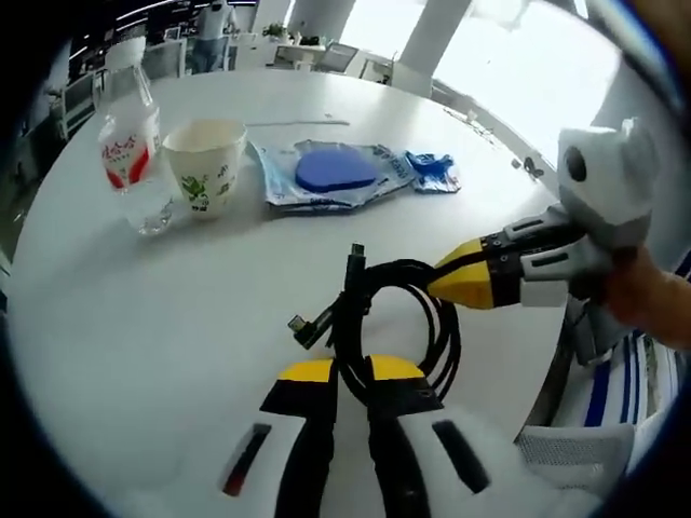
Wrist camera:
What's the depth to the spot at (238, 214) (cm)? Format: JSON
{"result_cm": 19.6}
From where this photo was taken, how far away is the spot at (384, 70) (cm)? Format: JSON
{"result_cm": 209.1}
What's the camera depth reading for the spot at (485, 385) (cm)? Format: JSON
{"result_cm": 17.1}
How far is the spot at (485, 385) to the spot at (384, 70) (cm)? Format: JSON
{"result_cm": 311.9}
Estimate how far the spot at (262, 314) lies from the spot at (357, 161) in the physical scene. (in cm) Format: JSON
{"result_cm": 22.8}
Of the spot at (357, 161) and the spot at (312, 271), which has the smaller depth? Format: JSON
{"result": "spot at (312, 271)"}
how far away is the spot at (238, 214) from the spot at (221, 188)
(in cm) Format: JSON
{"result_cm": 3.9}
